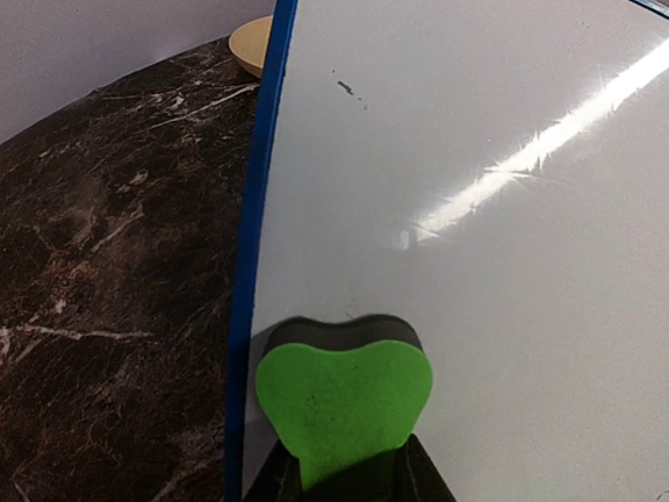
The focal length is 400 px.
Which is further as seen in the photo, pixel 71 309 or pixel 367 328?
pixel 71 309

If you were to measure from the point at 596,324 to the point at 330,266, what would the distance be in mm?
80

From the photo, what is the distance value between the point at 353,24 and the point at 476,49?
33mm

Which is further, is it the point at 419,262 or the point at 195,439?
the point at 195,439

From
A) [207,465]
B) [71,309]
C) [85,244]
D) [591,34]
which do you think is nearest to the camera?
[591,34]

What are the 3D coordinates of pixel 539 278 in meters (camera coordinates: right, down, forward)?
(0.055, 0.008, 0.098)

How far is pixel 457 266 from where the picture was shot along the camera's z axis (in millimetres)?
98

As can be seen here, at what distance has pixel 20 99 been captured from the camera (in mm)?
295

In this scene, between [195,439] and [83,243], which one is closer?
[195,439]

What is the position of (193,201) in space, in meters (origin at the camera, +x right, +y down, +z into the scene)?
(-0.091, -0.032, 0.246)

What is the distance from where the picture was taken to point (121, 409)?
0.518 ft

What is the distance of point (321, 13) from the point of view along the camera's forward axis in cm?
9.1

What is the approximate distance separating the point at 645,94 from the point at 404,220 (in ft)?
0.292

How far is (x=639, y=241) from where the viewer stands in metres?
0.096

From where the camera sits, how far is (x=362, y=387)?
81 millimetres

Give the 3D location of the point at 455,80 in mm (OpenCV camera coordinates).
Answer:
(31, -43, 93)

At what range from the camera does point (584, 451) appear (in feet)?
0.339

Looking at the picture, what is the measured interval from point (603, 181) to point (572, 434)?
79 millimetres

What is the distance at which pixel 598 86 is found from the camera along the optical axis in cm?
9.1

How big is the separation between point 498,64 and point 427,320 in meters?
0.070

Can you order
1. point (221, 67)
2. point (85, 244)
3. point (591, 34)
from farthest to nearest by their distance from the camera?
point (221, 67)
point (85, 244)
point (591, 34)

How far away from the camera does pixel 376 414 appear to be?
0.081 metres

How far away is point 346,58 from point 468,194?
0.151ft
